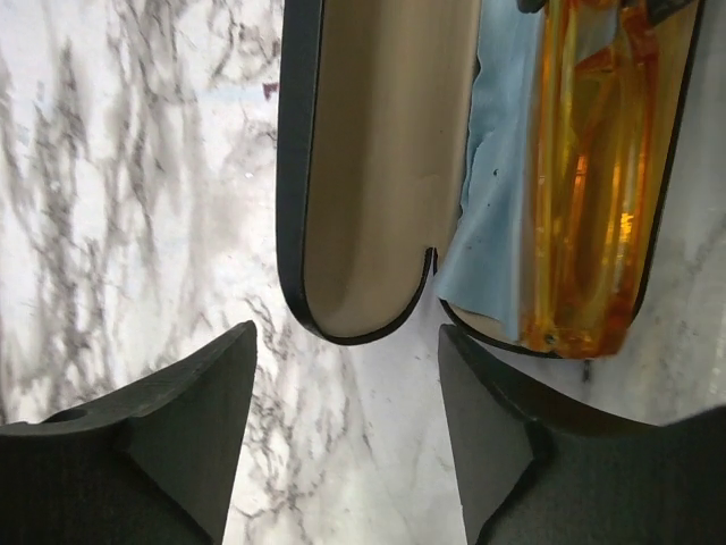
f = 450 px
- How far into the scene is the spot at pixel column 427, row 199, counting from the camera?
A: 30 cm B: 14 cm C: 9 cm D: 20 cm
- B: 14 cm
- Please determine how far apart the spot at pixel column 698, row 175 and the spot at pixel column 693, row 284 are. Report lengths in centimetres.
- 3 cm
- am i right that the spot at pixel column 404, row 387 is further from camera than the spot at pixel column 431, row 174
A: Yes B: No
- A: Yes
- Guess how far the spot at pixel column 118, row 481 is from the lens.
A: 10 cm B: 16 cm C: 4 cm D: 7 cm
- D: 7 cm
- Pick the farther one: the spot at pixel column 693, row 284 or the spot at pixel column 600, row 193.
A: the spot at pixel column 600, row 193 B: the spot at pixel column 693, row 284
- B: the spot at pixel column 693, row 284
- So how far is the spot at pixel column 118, row 481 from the spot at pixel column 404, row 387?
A: 12 cm B: 24 cm
- A: 12 cm
- How far are the spot at pixel column 431, row 174 and the spot at pixel column 600, row 193 from each other?
A: 5 cm B: 3 cm
- A: 5 cm
- How far does the spot at pixel column 698, row 175 lie from the point of view of this shot?
A: 4 cm B: 7 cm C: 2 cm D: 12 cm
- D: 12 cm
